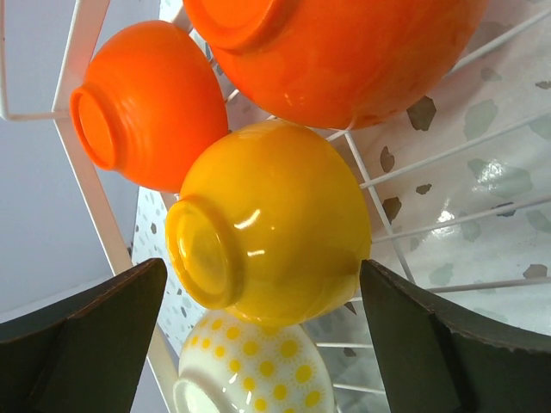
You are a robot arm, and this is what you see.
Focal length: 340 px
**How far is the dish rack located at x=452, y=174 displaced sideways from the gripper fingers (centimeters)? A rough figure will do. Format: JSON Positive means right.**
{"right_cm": 9}

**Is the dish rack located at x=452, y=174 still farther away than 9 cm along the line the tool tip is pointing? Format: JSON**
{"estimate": false}

